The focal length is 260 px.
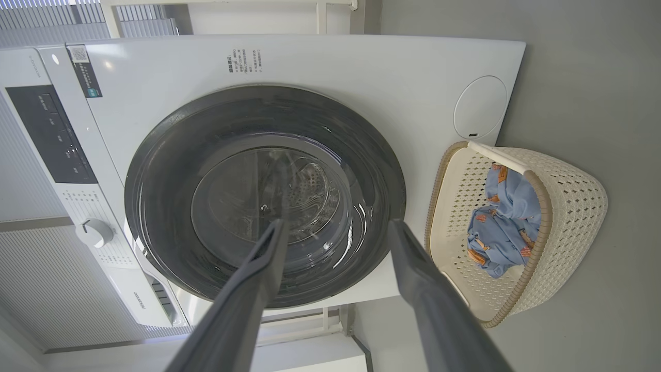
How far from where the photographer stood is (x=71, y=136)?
34.5 centimetres

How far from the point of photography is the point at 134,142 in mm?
363

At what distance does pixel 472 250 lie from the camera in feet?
1.43

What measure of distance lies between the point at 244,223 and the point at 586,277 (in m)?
0.56

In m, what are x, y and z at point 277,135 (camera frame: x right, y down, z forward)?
(-0.079, -0.074, 0.373)

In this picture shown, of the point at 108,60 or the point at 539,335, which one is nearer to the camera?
the point at 108,60

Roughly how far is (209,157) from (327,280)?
1.108 feet

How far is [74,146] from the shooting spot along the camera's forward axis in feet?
1.15

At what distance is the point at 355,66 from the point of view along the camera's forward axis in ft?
1.20

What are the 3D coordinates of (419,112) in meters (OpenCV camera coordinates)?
(0.141, -0.118, 0.415)

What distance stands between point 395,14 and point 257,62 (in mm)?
790

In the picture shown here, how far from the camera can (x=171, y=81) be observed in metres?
0.34

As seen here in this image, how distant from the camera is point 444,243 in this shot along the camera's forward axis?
536 millimetres

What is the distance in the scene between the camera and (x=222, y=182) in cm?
44.0

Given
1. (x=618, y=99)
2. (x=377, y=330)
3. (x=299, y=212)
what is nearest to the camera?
(x=618, y=99)

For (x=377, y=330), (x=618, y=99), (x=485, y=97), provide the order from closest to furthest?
(x=618, y=99)
(x=485, y=97)
(x=377, y=330)

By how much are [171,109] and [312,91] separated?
200mm

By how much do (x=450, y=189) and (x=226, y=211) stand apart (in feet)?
1.39

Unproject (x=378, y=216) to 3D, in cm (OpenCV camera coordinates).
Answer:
(8.4, 5.5, 46.3)

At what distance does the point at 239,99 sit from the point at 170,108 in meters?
0.11

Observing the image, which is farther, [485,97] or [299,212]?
[299,212]

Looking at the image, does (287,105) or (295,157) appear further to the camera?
(295,157)

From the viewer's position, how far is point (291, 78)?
1.176 feet
